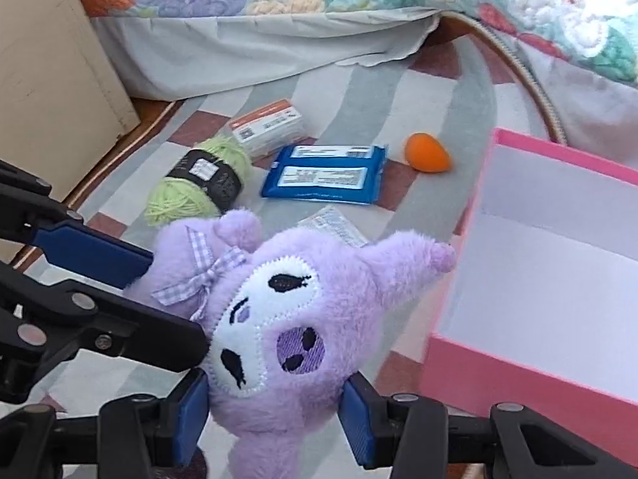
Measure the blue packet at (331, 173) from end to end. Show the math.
Actual span ≈ 12.3 cm
Edge pixels: (267, 172), (381, 175)
Span in the image = √((381 - 267)² + (175 - 172)²) = 114 px
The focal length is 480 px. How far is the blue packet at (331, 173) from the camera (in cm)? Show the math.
Distance from the camera = focal length · actual span / span in the image = 480 · 12.3 / 114 = 51.8 cm
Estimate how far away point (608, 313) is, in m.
0.34
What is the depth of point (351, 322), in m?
0.13
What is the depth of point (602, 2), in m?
0.28
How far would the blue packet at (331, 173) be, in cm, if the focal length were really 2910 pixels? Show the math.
Distance from the camera = focal length · actual span / span in the image = 2910 · 12.3 / 114 = 314.0 cm
